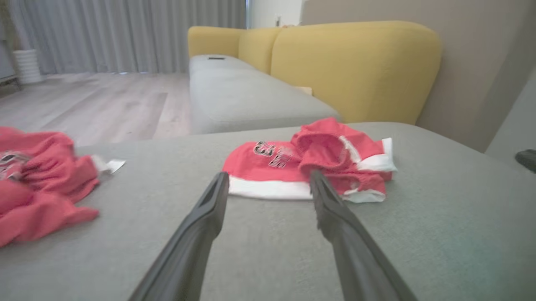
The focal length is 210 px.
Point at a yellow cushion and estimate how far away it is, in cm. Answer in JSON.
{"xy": [257, 39], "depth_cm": 190.1}
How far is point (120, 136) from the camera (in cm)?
124.6
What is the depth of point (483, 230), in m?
0.271
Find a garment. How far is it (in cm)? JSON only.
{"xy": [269, 166], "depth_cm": 32.9}
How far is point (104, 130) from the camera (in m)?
1.313
